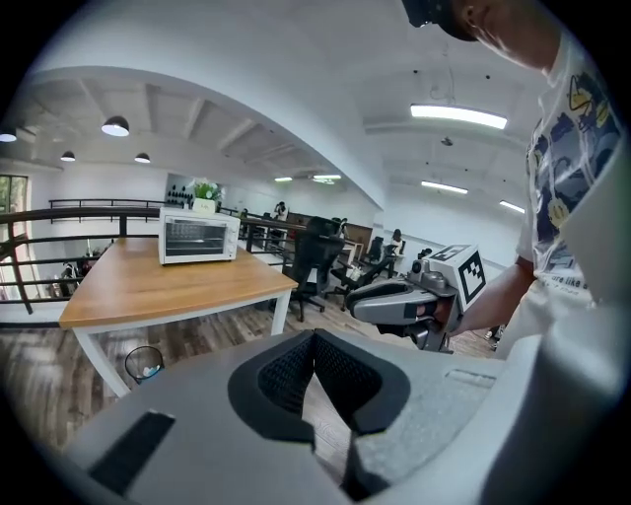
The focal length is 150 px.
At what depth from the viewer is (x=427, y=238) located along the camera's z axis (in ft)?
13.895

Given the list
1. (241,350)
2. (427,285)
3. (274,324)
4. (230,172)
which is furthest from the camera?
(230,172)

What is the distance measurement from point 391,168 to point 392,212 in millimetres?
1543

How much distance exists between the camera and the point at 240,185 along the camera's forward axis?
18.611ft

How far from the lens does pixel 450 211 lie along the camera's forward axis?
3774 mm

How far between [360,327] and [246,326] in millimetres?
1404

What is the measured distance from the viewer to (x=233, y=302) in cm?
57.1

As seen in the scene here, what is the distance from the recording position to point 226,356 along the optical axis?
0.205 ft

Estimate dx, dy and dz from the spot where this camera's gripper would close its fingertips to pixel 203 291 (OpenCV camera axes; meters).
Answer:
(-0.472, 0.117, 0.421)

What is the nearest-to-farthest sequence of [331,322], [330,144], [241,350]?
1. [241,350]
2. [331,322]
3. [330,144]

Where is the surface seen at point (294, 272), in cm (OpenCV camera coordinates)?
(-22.5, 25.1, 169.4)

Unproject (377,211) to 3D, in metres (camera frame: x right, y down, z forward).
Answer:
(2.369, -1.482, 5.214)

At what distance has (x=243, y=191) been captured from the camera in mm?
5760

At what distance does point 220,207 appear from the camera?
543.7 cm

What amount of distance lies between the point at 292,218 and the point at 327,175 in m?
2.334

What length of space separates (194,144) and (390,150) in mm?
6542

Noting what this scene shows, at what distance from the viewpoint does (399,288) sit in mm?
203

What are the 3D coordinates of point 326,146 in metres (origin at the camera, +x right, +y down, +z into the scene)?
(0.222, -1.787, 2.222)

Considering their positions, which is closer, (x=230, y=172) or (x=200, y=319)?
(x=200, y=319)

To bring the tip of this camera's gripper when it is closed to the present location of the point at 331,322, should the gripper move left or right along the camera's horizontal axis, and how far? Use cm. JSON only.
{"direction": "right", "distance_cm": 22.8}

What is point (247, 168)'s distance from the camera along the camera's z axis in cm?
566.4

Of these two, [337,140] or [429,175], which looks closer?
[337,140]

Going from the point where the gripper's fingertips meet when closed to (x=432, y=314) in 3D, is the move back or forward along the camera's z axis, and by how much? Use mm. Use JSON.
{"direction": "forward", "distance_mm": 42}

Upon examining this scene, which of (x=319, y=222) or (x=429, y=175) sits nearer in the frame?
(x=319, y=222)

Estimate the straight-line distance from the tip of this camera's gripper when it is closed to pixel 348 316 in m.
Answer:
2.186

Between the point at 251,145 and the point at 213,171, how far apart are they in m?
1.891

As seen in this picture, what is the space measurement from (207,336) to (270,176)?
6.625 meters
